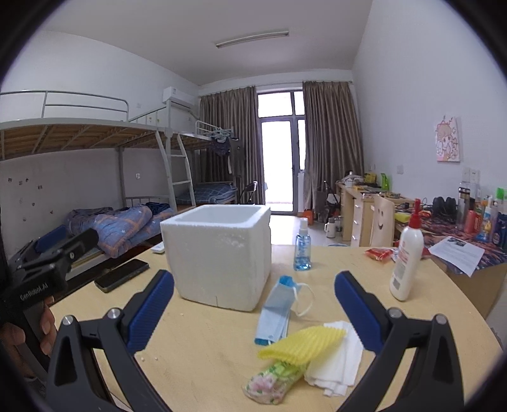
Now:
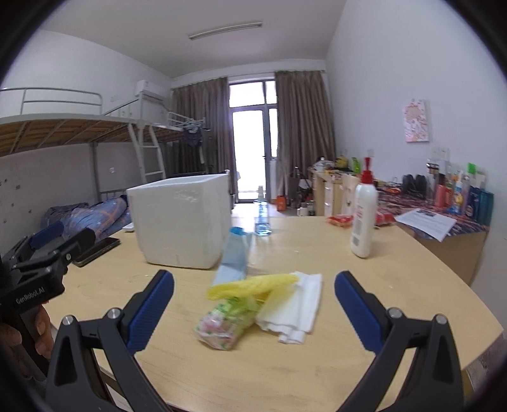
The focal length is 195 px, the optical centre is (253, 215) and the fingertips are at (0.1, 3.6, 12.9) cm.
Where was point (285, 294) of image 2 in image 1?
[332, 348]
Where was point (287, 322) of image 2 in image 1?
[333, 378]
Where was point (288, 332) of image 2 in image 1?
[333, 387]
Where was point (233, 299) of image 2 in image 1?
[286, 363]
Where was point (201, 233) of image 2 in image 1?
[245, 278]
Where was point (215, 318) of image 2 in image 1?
[267, 380]
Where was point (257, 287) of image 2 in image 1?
[313, 354]
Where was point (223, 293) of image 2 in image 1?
[277, 357]
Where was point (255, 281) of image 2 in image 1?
[311, 346]
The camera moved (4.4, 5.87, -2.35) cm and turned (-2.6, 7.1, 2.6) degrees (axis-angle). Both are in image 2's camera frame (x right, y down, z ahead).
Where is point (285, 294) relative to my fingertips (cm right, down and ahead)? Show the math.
In image 1: (332, 348)
Lens distortion: too large to triangulate
Depth ≈ 24.6 cm
Right of the camera ≈ 4.3 cm
Down from the camera ≈ 10.6 cm
Offset = (right, down, depth) - fingertips = (4.3, 10.6, 24.6) - (0.1, 3.6, 12.9) = (4.2, 7.0, 11.7) cm
Would the fingertips close on that exact spot? no
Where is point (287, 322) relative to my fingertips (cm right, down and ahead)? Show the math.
In image 1: (333, 378)
Lens distortion: too large to triangulate
Depth ≈ 19.9 cm
Right of the camera ≈ 3.9 cm
Down from the camera ≈ 12.4 cm
Offset = (right, down, depth) - fingertips = (3.9, 12.4, 19.9) - (0.1, 3.6, 12.9) = (3.8, 8.8, 7.0) cm
Would the fingertips close on that exact spot? no
